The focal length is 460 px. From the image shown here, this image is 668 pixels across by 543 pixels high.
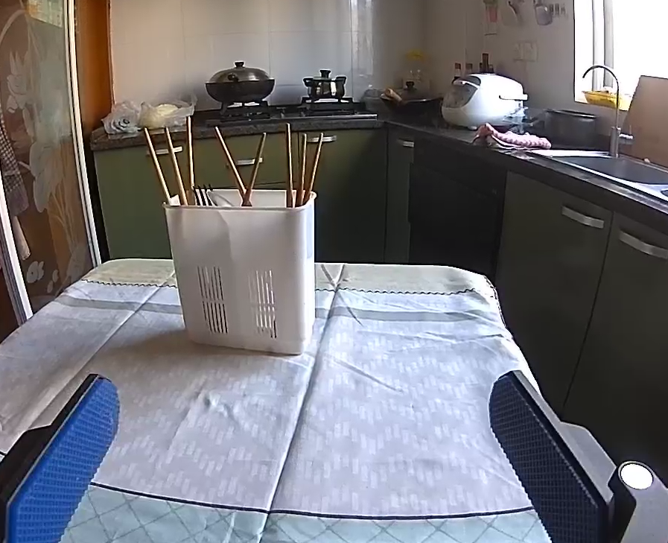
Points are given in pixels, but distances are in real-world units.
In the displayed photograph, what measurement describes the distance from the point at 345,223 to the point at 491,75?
0.92 m

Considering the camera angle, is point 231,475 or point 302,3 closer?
point 231,475

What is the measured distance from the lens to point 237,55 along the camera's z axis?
6.998 ft

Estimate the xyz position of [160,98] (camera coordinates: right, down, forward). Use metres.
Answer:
(-0.875, -0.881, 2.103)

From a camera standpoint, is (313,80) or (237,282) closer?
(237,282)

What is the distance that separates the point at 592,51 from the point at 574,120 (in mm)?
388

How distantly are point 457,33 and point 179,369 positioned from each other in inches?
87.64

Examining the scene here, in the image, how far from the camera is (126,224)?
71.28 inches

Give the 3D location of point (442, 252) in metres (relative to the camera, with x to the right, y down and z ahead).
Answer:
(0.384, -0.066, 1.589)

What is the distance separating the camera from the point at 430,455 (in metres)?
0.33

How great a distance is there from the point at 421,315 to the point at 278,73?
2038 millimetres

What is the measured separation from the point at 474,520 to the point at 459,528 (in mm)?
13

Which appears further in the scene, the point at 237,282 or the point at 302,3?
the point at 302,3

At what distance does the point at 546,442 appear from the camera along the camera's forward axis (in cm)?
8.3

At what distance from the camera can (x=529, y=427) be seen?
0.299ft

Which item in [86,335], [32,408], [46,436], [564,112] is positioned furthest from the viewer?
[564,112]

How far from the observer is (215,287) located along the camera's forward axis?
1.450ft

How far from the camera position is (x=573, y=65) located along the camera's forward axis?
145.5cm

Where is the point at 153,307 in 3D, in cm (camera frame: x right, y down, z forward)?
(-23.0, 4.7, 55.3)

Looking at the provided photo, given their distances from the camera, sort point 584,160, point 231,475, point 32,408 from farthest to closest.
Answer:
point 584,160
point 32,408
point 231,475

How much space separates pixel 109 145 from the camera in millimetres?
1653

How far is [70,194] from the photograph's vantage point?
4.734 ft

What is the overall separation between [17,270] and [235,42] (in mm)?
1691
